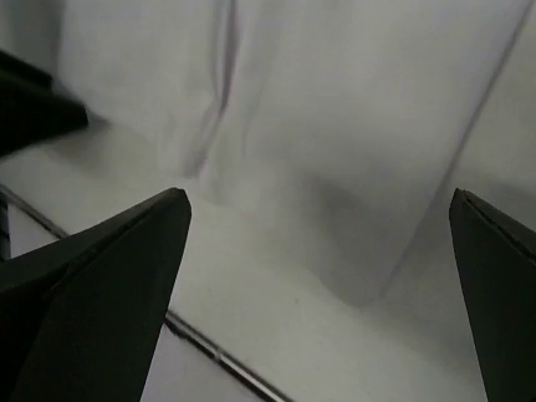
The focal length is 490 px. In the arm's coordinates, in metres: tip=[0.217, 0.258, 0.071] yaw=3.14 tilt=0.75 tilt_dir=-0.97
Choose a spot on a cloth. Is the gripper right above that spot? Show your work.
Cloth: at (296, 11)
Spot straight below the gripper: (389, 152)
Error right in the image ≈ -0.041 m
Error up in the image ≈ 0.054 m
Image right, in the arm's axes = (cos(yaw), sin(yaw)) = (cos(3.14), sin(3.14)) = (-1.000, 0.002)
Image up, in the arm's axes = (-sin(yaw), cos(yaw)) = (-0.002, -1.000)
Move = error right × image right + error up × image up = -0.041 × (-1.000, 0.002) + 0.054 × (-0.002, -1.000) = (0.041, -0.054) m
New position = tip + move = (0.217, 0.258) + (0.041, -0.054) = (0.258, 0.204) m
Distance to move = √(0.041² + (-0.054)²) = 0.068 m
Lined up (within 0.02 m)? 0.068 ≥ 0.02, so no
